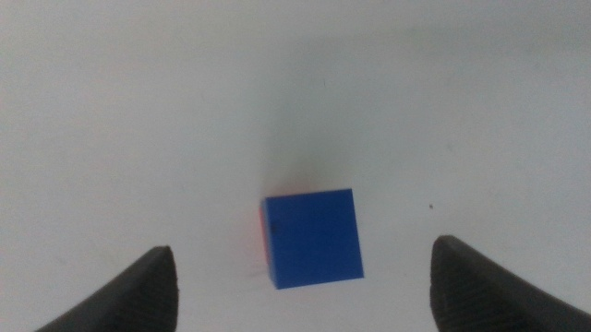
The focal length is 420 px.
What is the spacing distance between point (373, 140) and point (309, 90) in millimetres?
75

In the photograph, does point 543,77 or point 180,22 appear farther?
point 543,77

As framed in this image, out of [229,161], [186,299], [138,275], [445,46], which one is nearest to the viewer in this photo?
[138,275]

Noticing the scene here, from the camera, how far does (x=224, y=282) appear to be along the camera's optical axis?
0.342 meters

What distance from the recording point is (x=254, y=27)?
38.4 cm

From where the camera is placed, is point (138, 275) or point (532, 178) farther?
point (532, 178)

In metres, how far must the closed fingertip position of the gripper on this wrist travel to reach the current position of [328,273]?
0.137

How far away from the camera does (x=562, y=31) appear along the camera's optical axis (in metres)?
0.442

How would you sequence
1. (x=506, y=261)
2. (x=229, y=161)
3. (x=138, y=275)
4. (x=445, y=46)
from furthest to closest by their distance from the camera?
1. (x=445, y=46)
2. (x=506, y=261)
3. (x=229, y=161)
4. (x=138, y=275)

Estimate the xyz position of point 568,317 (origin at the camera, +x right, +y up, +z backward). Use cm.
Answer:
(4.9, -2.7, -7.5)

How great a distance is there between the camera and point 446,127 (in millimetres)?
400

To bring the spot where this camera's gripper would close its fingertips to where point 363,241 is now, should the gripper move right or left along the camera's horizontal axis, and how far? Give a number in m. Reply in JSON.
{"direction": "right", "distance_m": 0.056}

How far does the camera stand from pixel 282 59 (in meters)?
0.384

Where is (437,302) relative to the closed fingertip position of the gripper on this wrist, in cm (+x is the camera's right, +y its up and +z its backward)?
(3.5, -0.7, 0.3)

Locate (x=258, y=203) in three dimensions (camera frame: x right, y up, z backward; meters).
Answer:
(-0.032, -0.032, -0.358)

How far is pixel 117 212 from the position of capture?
34.0cm

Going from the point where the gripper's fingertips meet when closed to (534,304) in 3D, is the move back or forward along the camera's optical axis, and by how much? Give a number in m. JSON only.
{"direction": "back", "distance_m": 0.040}

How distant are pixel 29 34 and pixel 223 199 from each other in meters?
0.214

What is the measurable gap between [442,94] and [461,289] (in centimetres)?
33.6

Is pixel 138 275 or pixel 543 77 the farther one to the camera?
pixel 543 77

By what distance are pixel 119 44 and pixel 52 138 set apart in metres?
0.097

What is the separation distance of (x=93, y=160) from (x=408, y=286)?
0.287 metres

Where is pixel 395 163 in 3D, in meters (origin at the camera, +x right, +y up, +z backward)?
(0.092, 0.002, -0.385)

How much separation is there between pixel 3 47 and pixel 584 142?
54.5 centimetres

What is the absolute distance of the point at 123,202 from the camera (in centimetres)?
34.2

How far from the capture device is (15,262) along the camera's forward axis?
32.3 centimetres

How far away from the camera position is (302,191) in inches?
14.47
